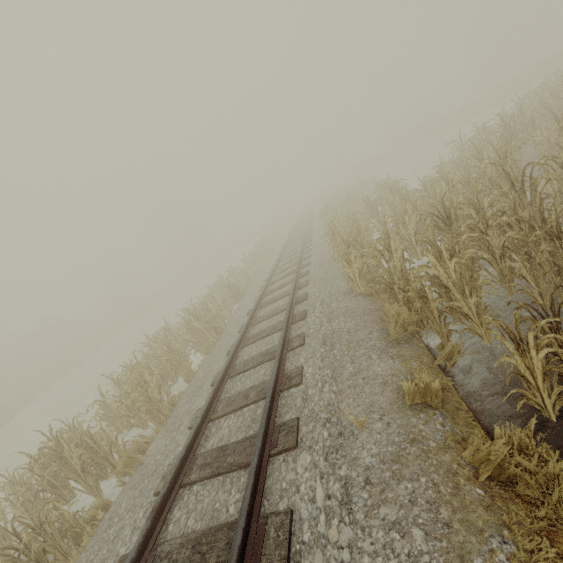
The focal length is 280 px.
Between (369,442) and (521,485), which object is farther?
(369,442)

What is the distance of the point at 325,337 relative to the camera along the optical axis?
5910 millimetres

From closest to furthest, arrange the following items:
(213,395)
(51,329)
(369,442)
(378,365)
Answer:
(369,442) → (378,365) → (213,395) → (51,329)

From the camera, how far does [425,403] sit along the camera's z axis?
3.57 m

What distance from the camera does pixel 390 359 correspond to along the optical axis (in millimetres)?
4504

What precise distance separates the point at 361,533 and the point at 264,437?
5.27 ft

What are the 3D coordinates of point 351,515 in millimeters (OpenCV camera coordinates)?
(680, 2280, 2738)

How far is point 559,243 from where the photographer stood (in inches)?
146

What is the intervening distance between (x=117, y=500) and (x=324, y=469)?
13.8ft

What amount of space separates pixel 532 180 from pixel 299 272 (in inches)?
288

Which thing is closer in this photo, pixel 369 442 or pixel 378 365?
pixel 369 442

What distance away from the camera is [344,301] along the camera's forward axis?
23.4 feet

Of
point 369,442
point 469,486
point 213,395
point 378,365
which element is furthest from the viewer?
point 213,395

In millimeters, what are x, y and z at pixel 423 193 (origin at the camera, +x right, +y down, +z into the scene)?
(4657, -2869, 9227)

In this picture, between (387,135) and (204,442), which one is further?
(387,135)

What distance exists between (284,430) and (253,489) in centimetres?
88

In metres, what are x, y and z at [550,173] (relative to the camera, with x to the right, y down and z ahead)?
(4.69, -1.88, 4.91)

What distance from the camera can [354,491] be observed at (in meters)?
2.93

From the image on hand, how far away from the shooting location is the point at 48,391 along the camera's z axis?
1047 inches

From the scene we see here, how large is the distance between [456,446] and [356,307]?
368 centimetres

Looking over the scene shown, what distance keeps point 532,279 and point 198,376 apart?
7703mm
